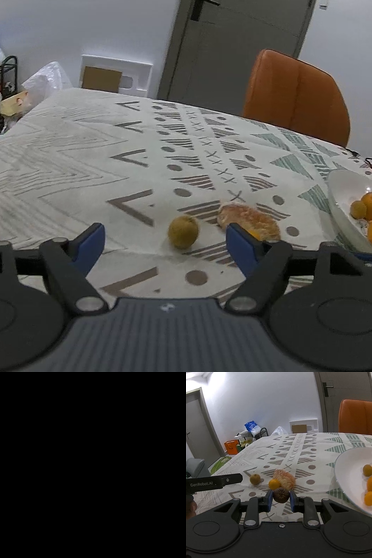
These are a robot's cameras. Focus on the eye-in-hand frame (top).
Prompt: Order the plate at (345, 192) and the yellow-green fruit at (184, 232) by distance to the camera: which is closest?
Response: yellow-green fruit

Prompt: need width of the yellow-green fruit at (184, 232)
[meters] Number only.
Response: 0.026

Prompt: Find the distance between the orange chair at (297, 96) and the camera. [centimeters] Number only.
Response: 78.7

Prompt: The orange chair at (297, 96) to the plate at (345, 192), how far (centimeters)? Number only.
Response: 55.8

